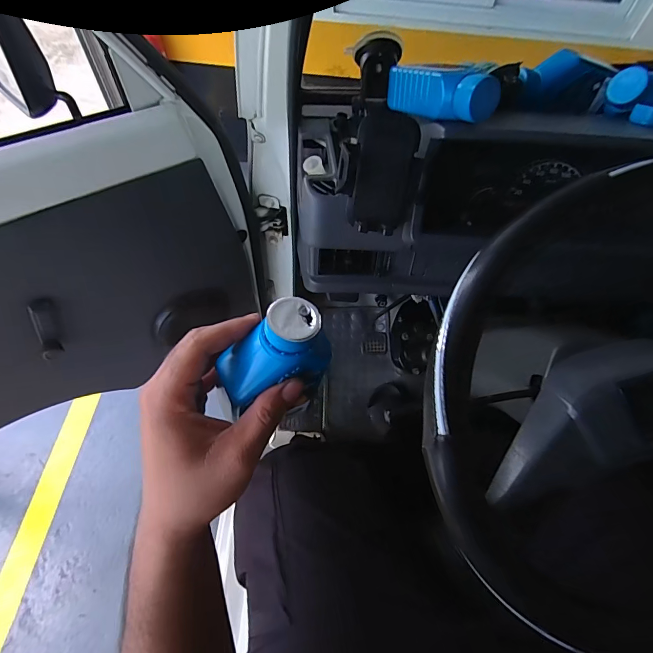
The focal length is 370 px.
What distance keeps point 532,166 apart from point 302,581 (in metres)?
0.571

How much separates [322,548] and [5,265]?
2.080ft

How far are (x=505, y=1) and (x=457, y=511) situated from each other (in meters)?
2.838

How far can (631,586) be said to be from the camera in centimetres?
34.2

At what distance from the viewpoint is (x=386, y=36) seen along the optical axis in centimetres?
44.9

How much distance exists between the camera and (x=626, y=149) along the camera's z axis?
0.478 m

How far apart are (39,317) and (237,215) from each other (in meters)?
0.353

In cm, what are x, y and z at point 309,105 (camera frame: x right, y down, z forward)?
(-2.6, -32.6, 54.5)

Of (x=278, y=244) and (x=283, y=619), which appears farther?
(x=278, y=244)

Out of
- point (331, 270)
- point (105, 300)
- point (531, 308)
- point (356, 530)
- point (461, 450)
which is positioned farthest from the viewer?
point (105, 300)

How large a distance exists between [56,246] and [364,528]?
0.679 metres

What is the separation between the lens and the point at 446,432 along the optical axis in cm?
27.4

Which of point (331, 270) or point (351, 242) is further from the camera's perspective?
point (331, 270)

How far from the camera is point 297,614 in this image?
0.392 metres

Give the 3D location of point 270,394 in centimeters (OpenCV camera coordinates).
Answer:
(-3.7, 4.4, 24.3)

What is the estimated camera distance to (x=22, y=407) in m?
0.669

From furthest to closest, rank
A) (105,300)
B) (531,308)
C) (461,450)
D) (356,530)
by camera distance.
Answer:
(105,300)
(531,308)
(356,530)
(461,450)

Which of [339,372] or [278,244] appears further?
[339,372]

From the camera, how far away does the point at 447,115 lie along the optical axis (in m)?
0.376

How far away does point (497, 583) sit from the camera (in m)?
0.284

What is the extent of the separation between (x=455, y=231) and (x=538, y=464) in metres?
0.314

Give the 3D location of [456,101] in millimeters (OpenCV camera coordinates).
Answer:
(127, -221, 363)

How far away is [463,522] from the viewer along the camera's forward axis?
0.942 ft
